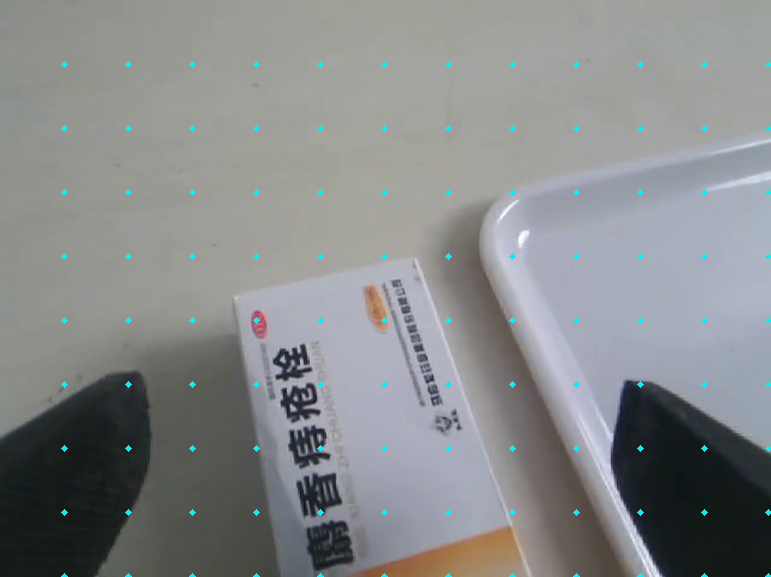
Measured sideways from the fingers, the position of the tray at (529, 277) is 5.4 centimeters to the right.
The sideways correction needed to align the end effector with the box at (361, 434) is 0.7 centimeters to the left.
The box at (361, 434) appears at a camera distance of 14.4 centimeters.
